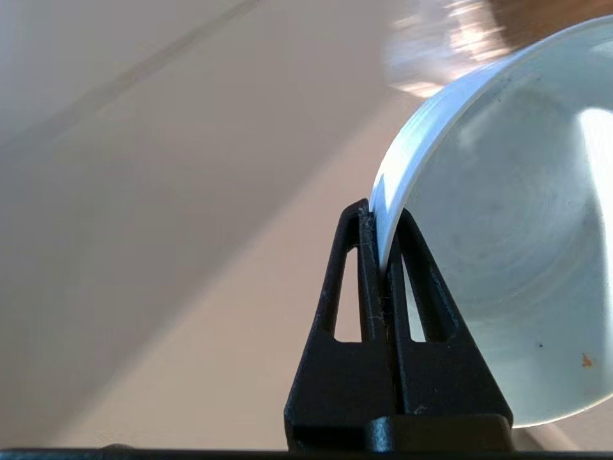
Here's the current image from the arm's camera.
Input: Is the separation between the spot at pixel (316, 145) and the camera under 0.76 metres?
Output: yes
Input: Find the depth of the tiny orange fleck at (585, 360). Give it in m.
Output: around 0.172 metres
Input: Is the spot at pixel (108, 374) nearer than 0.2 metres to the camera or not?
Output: no
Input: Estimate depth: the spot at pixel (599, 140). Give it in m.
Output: around 0.168 metres
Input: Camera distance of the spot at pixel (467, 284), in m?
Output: around 0.190 metres
